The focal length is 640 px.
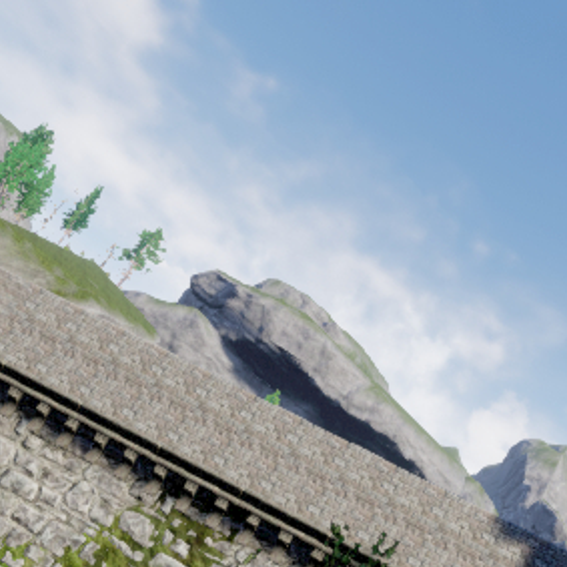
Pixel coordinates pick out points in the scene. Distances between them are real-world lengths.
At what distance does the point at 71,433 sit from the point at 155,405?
2.58 metres

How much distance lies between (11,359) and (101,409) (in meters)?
3.23

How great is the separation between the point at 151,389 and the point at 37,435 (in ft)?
11.7

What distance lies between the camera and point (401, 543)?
15.8 m

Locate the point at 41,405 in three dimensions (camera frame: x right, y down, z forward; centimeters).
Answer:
(-689, 370, 1906)

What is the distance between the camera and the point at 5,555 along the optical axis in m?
17.3

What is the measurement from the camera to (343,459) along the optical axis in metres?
17.1

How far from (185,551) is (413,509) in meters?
6.33

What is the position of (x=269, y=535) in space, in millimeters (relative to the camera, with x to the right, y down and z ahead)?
(-372, 6986, 16806)

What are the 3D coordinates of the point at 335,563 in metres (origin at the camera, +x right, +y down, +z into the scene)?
(1.41, 7.62, 16.23)

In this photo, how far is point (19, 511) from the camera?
1792 centimetres

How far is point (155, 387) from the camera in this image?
61.7 feet

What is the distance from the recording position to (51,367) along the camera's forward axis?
766 inches

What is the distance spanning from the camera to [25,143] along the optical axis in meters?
83.4

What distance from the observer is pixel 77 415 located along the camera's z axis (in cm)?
1871

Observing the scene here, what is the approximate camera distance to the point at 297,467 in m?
17.2

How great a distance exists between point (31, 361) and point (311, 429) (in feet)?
27.9
